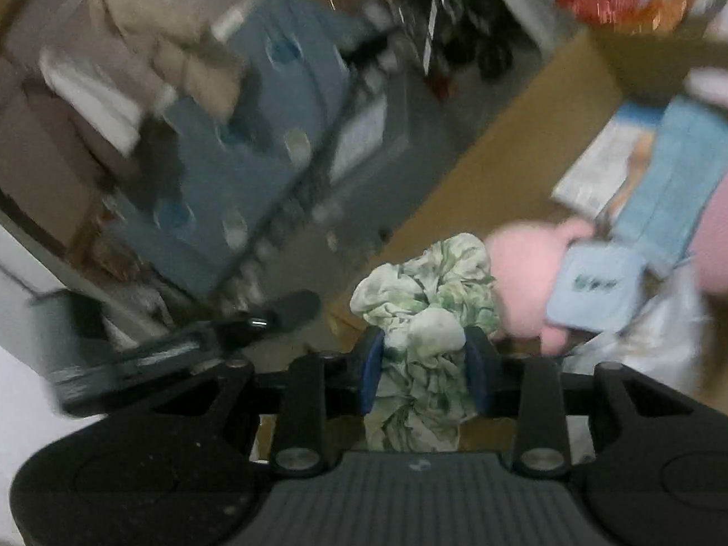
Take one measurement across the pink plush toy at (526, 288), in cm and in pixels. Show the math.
Physical size ≈ 10.0 cm
Edges: (515, 337), (543, 222)
Apparent size = √((543 − 515)² + (337 − 222)²) = 118 px
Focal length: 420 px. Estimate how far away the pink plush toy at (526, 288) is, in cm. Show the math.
Depth = focal length × physical size ÷ apparent size = 420 × 10.0 ÷ 118 = 35.6 cm
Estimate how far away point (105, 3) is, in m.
1.24
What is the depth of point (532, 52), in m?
1.68
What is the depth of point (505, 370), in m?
0.09
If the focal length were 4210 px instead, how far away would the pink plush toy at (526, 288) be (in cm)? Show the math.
Depth = focal length × physical size ÷ apparent size = 4210 × 10.0 ÷ 118 = 356.8 cm
